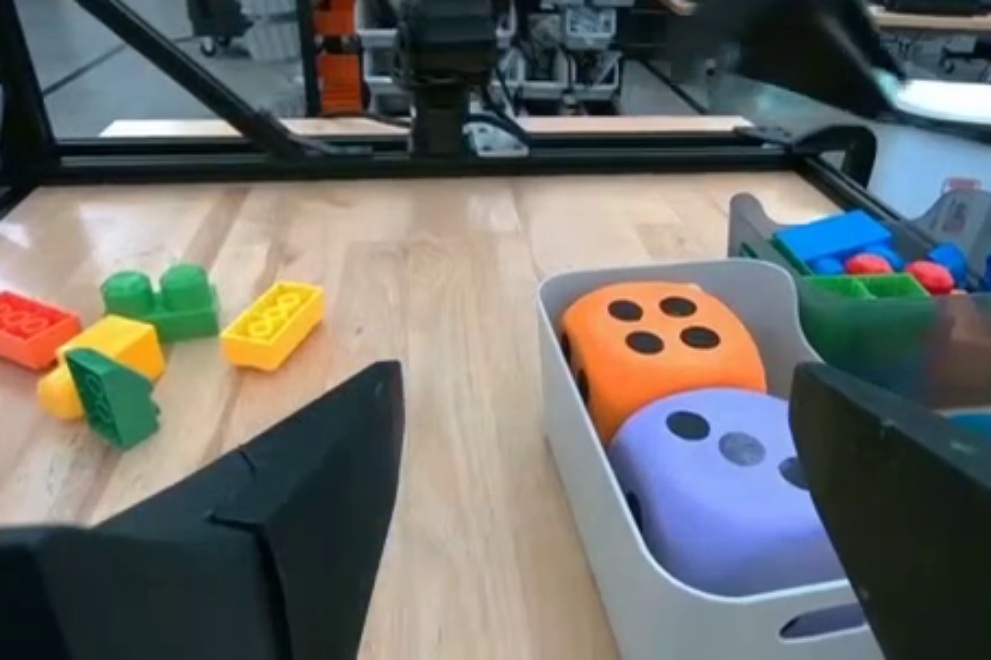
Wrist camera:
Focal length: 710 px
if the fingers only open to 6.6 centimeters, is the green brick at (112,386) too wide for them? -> No
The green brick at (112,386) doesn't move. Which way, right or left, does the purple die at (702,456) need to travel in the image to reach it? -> left
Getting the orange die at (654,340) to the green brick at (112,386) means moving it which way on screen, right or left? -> left
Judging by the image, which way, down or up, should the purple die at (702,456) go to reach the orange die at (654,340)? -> up
